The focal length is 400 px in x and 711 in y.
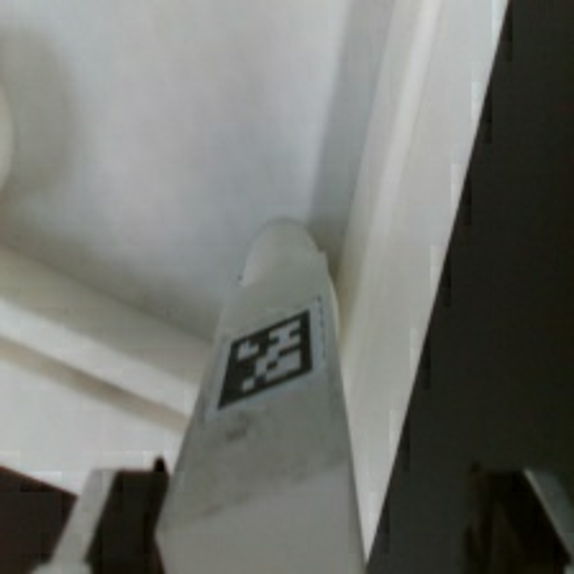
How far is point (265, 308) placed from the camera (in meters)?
0.109

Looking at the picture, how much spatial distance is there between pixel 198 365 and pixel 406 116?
3.35 inches

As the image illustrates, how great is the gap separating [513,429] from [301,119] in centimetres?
12.7

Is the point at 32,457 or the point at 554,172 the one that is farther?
the point at 554,172

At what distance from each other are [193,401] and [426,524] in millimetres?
116

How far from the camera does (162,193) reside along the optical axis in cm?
14.8

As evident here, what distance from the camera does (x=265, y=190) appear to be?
153 mm

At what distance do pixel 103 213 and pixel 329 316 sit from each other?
9.3 centimetres

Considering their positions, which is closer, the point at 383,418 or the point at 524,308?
the point at 383,418

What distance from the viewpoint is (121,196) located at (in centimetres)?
14.6

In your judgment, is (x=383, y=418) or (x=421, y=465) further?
(x=421, y=465)

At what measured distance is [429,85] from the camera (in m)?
0.129

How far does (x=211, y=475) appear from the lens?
6.9 centimetres

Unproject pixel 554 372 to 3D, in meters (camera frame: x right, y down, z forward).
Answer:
(0.120, 0.023, 0.185)

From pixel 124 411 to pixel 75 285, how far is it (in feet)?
0.117

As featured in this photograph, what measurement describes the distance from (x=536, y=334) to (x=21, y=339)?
0.657ft

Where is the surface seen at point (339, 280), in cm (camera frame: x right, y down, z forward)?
(1.9, 0.0, 15.6)

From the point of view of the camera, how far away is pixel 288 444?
6.9 centimetres

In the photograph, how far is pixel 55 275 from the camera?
145 millimetres

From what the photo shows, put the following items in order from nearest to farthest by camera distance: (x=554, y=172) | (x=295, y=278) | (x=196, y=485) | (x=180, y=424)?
(x=196, y=485) < (x=295, y=278) < (x=180, y=424) < (x=554, y=172)

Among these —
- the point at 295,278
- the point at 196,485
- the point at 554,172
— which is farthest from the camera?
the point at 554,172

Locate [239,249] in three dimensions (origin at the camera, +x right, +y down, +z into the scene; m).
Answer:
(-0.020, -0.007, 0.155)

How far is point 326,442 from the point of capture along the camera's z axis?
0.218ft
